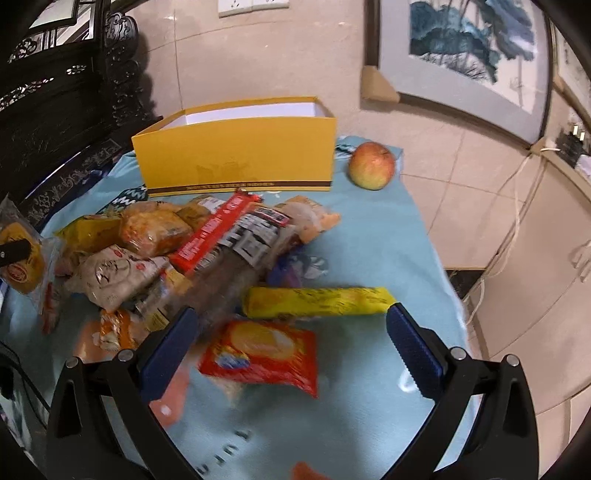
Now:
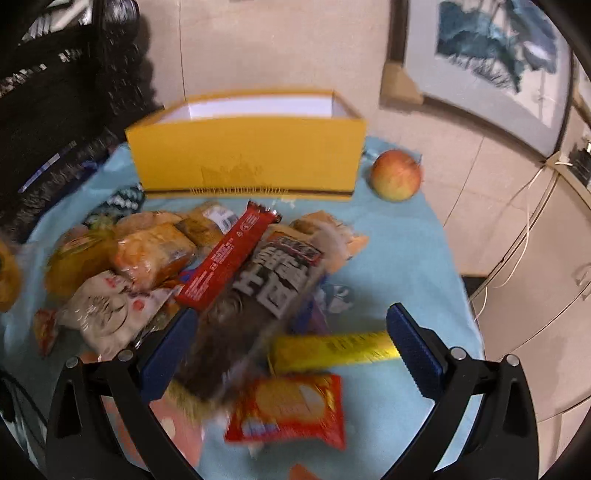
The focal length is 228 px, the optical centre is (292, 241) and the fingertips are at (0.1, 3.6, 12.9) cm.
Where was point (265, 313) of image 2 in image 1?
[240, 261]
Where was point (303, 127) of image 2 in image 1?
[281, 127]
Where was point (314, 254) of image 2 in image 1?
[284, 218]
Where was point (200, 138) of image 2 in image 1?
[195, 140]
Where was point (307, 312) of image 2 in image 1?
[281, 272]
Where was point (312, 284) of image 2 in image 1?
[282, 242]
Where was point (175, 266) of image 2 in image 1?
[172, 242]
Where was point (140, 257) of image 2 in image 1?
[144, 229]
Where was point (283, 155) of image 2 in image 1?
[266, 152]
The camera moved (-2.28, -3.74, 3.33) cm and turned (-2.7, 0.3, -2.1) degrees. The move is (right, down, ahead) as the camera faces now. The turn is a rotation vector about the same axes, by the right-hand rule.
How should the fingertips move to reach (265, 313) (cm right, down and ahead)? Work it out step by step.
Same point in image 1: (240, 261)
Lens distortion: small
With the camera's turn undone = (240, 261) rotated by (2.7, -0.3, 2.1) degrees = (238, 248)
Shift in y = 248 - 313 = -65 px
Pixels from centre = 248 - 241 = 7 px
Depth = (focal length · move down - pixels from centre · move ahead) / shift = (228 · (-3.74) - 7 · 3.33) / (-65) = (-852.72 - 23.31) / (-65) = -876.03 / (-65) = 13.5 cm
Right of the camera ≈ -1.7 cm
Down from the camera ≈ 4.4 cm
From the fingertips = (right, down, depth) - fingertips = (-1.7, 4.4, 13.5) - (0.1, 3.6, 12.9) = (-1.8, 0.8, 0.6) cm
Between the fingers? yes
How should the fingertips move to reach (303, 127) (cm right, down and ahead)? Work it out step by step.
Same point in image 1: (281, 127)
Lens distortion: too large to triangulate
Depth by eye ≈ 23.9 cm
Right of the camera ≈ 1.2 cm
Down from the camera ≈ -13.1 cm
From the fingertips = (right, down, depth) - fingertips = (1.2, -13.1, 23.9) - (0.1, 3.6, 12.9) = (1.1, -16.7, 11.0) cm
Between the fingers? no
